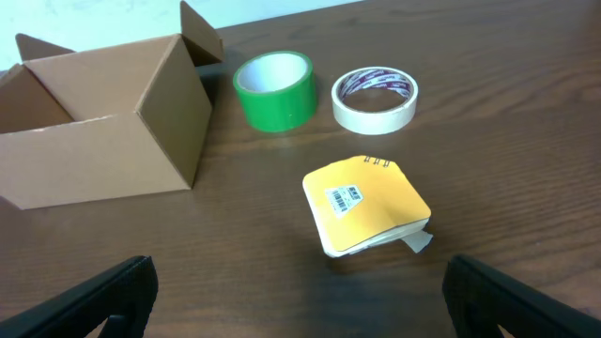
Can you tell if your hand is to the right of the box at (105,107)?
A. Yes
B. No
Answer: A.
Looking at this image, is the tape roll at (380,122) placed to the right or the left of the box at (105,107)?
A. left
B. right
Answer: B.
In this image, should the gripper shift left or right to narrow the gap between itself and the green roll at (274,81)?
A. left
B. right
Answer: A.
